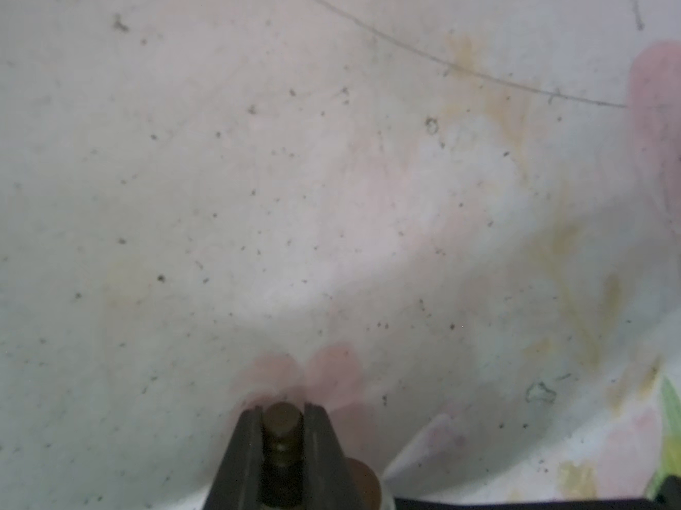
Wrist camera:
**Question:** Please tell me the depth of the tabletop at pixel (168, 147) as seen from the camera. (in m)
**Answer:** about 0.071 m

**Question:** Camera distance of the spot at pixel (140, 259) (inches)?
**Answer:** about 2.9 in

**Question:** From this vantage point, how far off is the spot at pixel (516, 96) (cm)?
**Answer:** about 11.5 cm

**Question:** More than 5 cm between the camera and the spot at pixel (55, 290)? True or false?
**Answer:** true

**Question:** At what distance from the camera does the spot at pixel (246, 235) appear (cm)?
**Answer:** about 8.4 cm

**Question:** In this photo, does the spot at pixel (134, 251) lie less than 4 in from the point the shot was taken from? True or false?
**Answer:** true

